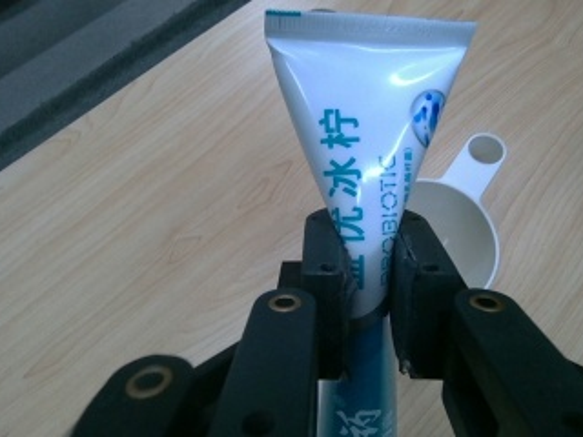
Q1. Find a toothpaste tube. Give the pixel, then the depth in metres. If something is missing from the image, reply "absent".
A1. 365,128, 0.085 m

